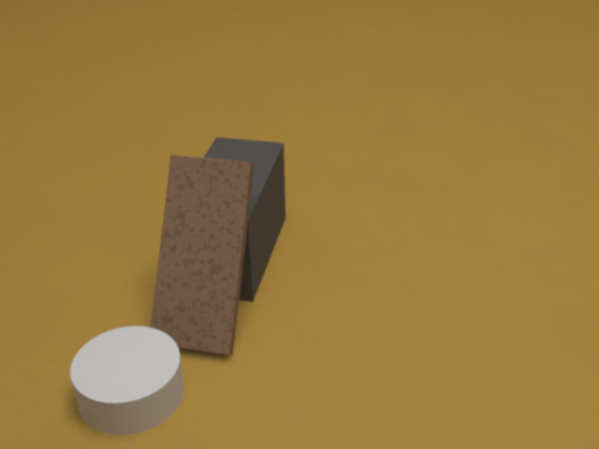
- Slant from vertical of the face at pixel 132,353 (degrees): 90
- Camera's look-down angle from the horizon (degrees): 34
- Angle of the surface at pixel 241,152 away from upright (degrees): 90
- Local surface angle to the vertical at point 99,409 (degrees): 0
